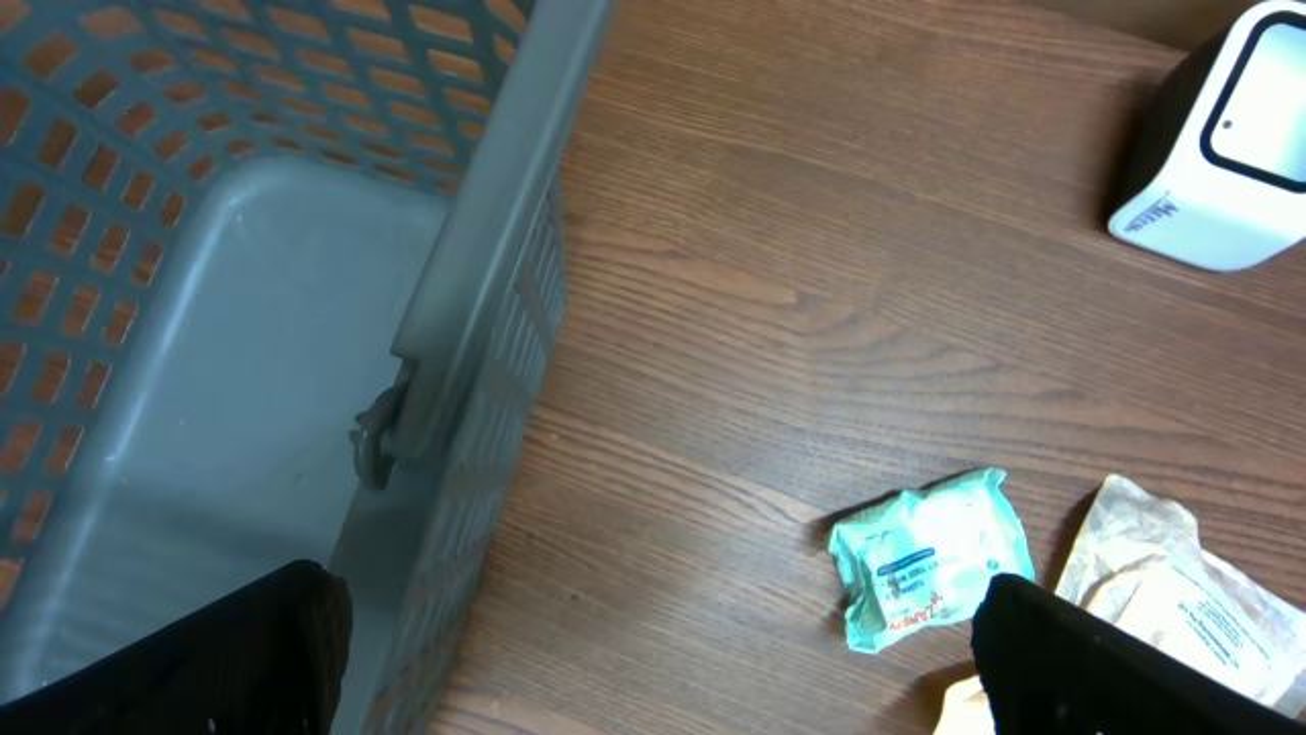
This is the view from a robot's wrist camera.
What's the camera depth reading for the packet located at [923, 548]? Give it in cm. about 36.6 centimetres
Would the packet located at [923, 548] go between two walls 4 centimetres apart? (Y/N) N
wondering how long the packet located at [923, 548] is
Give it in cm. about 10.5 centimetres
